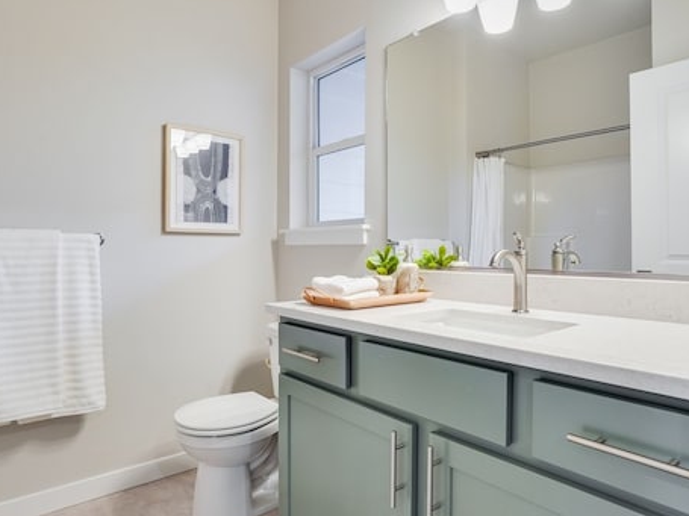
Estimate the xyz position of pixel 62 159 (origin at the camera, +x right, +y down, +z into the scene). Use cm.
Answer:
(-121, -42, 197)

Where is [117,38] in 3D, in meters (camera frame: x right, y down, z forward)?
(-1.04, -1.00, 2.09)

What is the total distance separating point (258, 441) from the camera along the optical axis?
1898mm

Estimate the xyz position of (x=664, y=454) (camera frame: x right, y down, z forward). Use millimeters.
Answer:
(496, 306, 757)

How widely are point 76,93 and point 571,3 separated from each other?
195cm

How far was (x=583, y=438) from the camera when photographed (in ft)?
2.75

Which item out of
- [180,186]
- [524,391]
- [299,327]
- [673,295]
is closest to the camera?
[524,391]

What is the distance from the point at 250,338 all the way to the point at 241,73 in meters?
1.44

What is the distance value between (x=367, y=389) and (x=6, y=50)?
1930mm

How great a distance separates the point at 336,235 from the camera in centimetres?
221

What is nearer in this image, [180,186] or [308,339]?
[308,339]

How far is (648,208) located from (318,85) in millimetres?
1869

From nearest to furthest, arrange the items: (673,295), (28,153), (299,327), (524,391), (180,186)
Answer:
(524,391)
(673,295)
(299,327)
(28,153)
(180,186)

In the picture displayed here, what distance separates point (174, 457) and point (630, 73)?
7.98 feet

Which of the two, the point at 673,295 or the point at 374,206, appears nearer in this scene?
the point at 673,295

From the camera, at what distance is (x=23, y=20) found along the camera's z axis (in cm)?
186

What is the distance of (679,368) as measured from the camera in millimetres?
778

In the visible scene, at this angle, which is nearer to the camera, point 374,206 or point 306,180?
point 374,206

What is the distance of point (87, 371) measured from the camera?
1971mm

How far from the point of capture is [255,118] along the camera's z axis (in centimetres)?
257

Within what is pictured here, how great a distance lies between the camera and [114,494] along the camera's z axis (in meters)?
2.12

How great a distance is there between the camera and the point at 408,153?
1.97 metres

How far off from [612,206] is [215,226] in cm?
177
